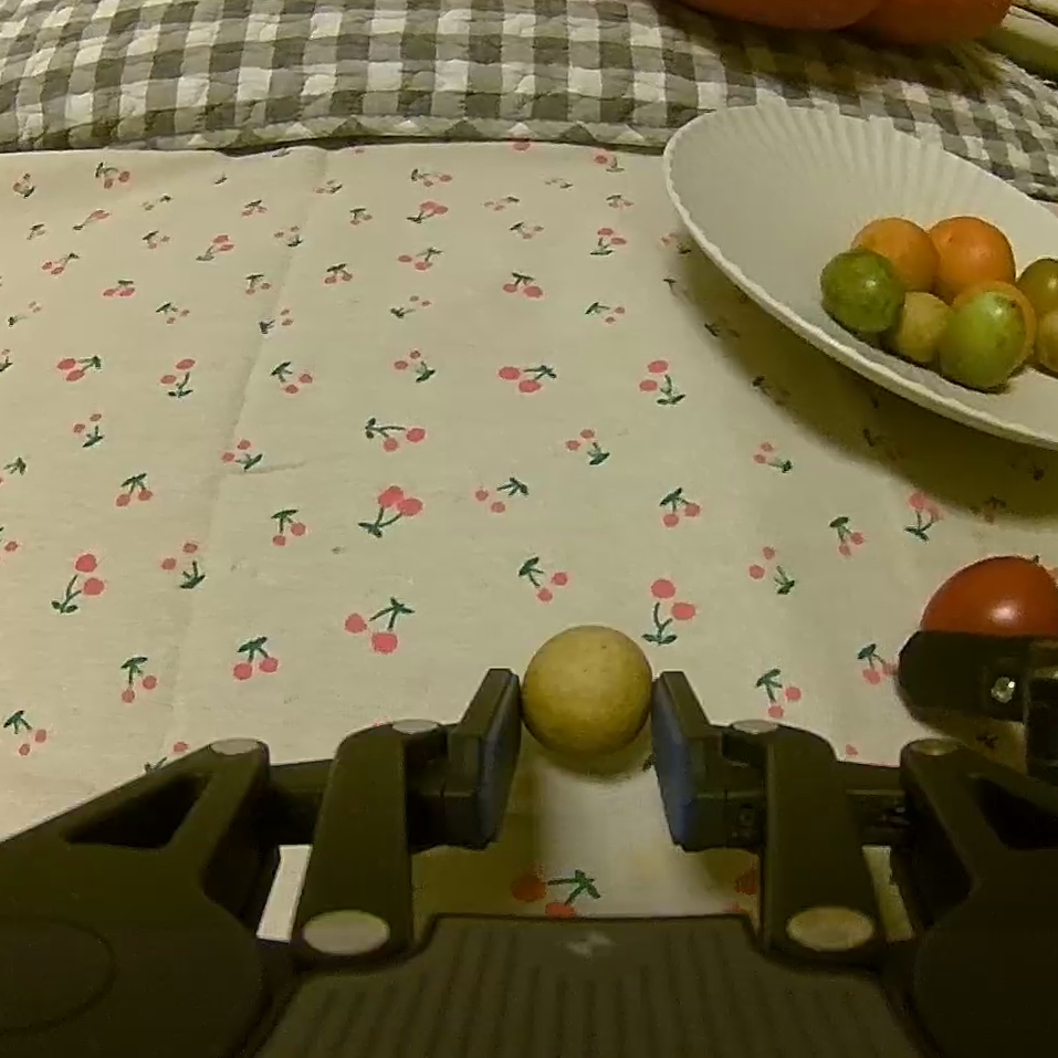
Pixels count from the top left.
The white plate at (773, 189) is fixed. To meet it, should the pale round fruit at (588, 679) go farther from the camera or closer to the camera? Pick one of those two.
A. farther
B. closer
A
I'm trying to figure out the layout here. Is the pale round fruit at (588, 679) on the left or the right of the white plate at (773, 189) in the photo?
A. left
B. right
A
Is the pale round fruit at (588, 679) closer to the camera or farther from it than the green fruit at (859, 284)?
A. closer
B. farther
A
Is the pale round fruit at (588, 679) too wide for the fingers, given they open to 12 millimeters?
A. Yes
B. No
A
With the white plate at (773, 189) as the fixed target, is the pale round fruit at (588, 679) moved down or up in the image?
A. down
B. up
B
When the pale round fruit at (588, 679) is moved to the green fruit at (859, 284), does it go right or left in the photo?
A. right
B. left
A
